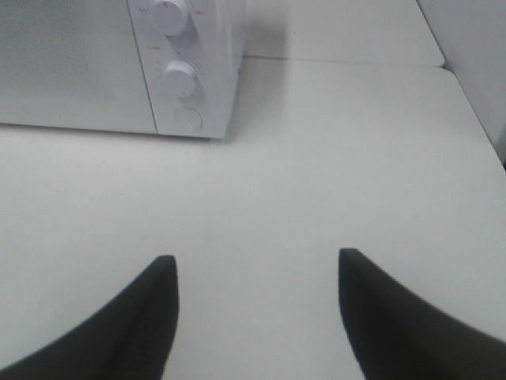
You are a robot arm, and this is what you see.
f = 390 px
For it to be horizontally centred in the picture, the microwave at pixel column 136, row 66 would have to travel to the right.
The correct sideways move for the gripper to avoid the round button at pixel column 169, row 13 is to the right.
